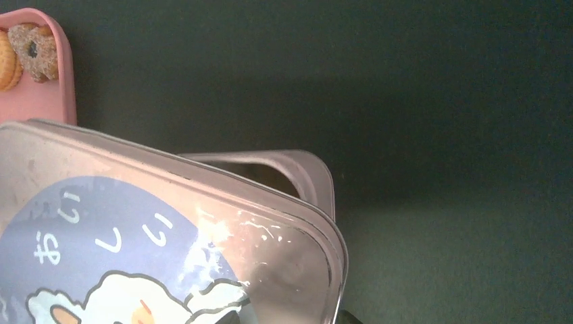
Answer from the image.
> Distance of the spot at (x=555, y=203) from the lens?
It's about 12.9cm away.
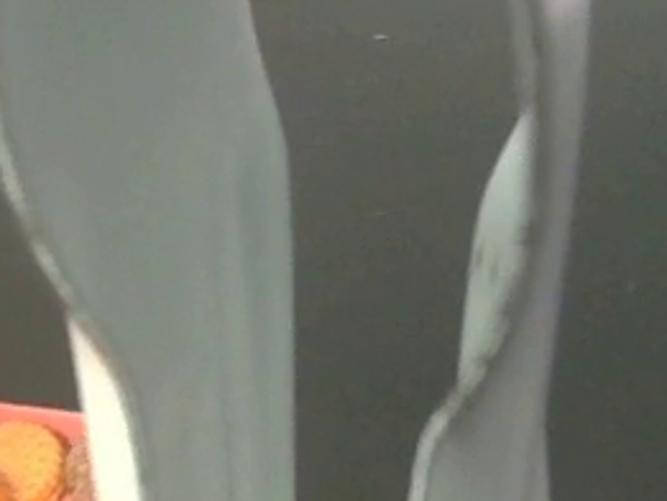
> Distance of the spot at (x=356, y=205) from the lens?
It's about 47.5cm away.
